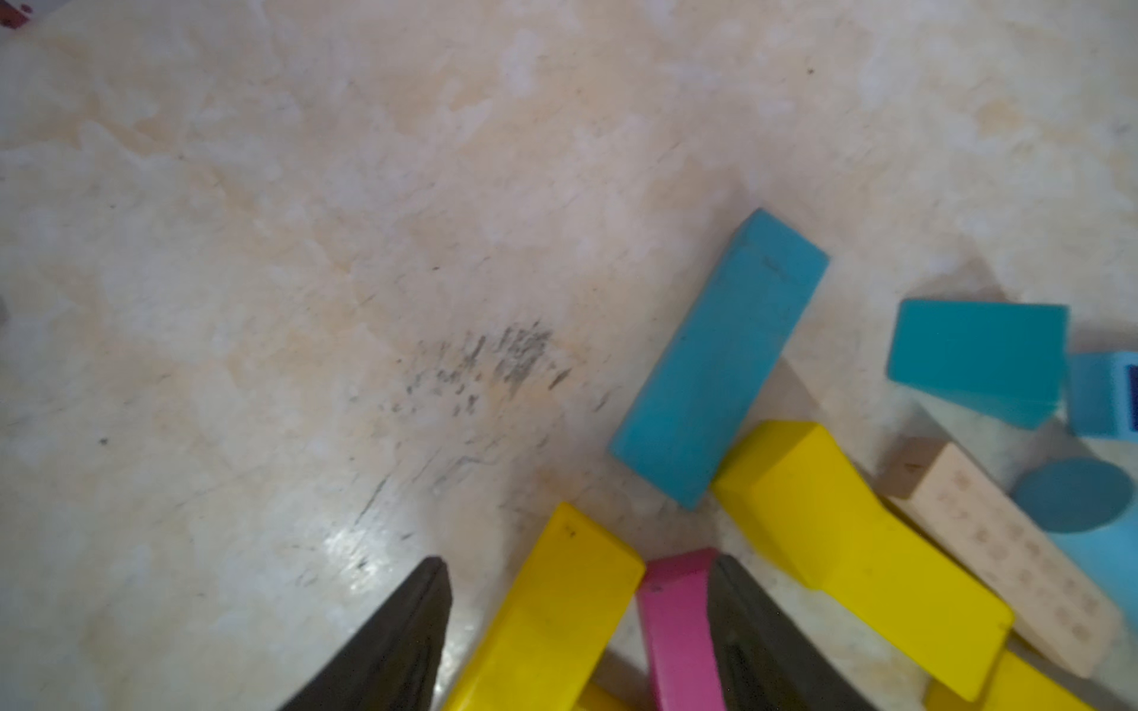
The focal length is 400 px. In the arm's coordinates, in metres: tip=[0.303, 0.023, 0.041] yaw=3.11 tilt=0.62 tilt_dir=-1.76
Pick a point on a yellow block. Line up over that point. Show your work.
Yellow block: at (541, 615)
Where the gripper would land: (568, 550)
Offset right in the picture ≈ -0.007 m
Offset up in the picture ≈ -0.016 m
Picture right, in the arm's axes = (cos(yaw), sin(yaw)) = (cos(3.11), sin(3.11)) = (-1.000, 0.032)
Picture up, in the arm's axes = (-sin(yaw), cos(yaw)) = (-0.032, -1.000)
Move = offset right × picture right + offset up × picture up = -0.007 × (-1.000, 0.032) + (-0.016) × (-0.032, -1.000) = (0.008, 0.016) m
New position = tip + move = (0.303, 0.023) + (0.008, 0.016) = (0.311, 0.039) m
Distance to move = √(0.008² + 0.016²) = 0.018 m
Lined up before moving (within 0.02 m)? 0.018 < 0.02, so yes
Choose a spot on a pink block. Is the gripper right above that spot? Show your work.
Pink block: at (674, 615)
Where the gripper would land: (568, 550)
Offset right in the picture ≈ 0.031 m
Offset up in the picture ≈ -0.018 m
Picture right, in the arm's axes = (cos(yaw), sin(yaw)) = (cos(3.11), sin(3.11)) = (-1.000, 0.032)
Picture up, in the arm's axes = (-sin(yaw), cos(yaw)) = (-0.032, -1.000)
Move = offset right × picture right + offset up × picture up = 0.031 × (-1.000, 0.032) + (-0.018) × (-0.032, -1.000) = (-0.030, 0.019) m
New position = tip + move = (0.303, 0.023) + (-0.030, 0.019) = (0.273, 0.042) m
Distance to move = √((-0.030)² + 0.019²) = 0.036 m
Lined up (within 0.02 m)? 0.036 ≥ 0.02, so no
